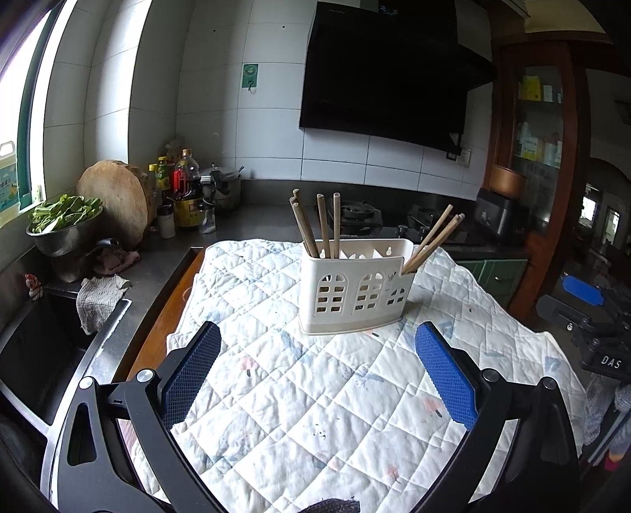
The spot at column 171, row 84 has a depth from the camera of 748 millimeters.
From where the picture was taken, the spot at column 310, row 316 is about 367 millimeters away.
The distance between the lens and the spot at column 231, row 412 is 239 millimeters.
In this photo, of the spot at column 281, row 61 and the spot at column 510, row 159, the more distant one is the spot at column 510, row 159.
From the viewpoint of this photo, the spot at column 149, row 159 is 729 millimeters away.
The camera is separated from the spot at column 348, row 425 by 238 millimeters.
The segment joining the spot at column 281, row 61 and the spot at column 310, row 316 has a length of 1127 millimeters.
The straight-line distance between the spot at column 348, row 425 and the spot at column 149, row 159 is 1029 millimeters.
